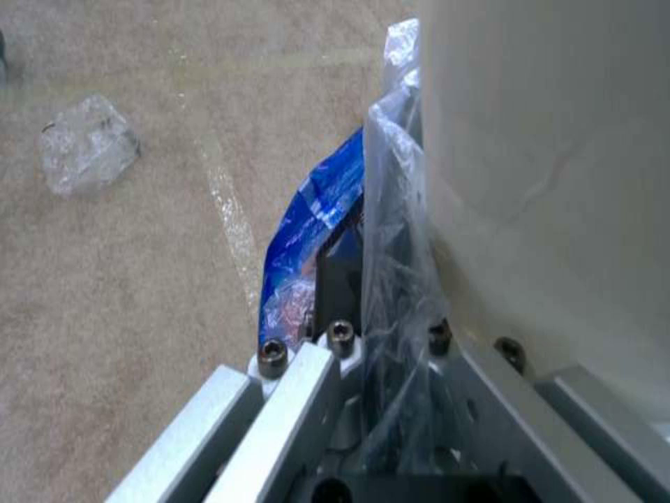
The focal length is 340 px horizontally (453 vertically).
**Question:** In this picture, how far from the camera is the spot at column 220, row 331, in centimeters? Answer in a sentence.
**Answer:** From the viewpoint of this photo, the spot at column 220, row 331 is 48.5 centimeters away.

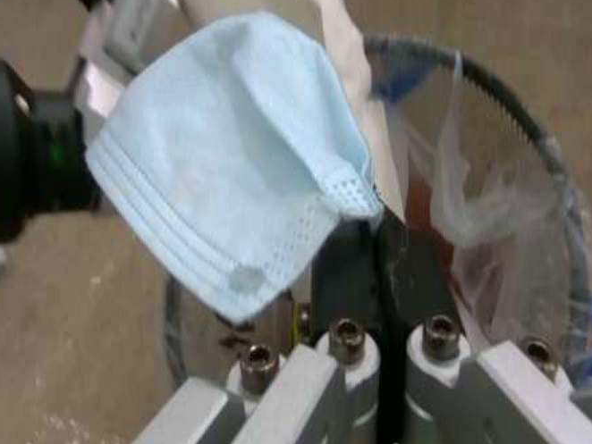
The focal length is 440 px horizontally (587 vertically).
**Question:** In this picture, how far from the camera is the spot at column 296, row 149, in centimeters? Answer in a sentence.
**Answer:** From the viewpoint of this photo, the spot at column 296, row 149 is 12.2 centimeters away.

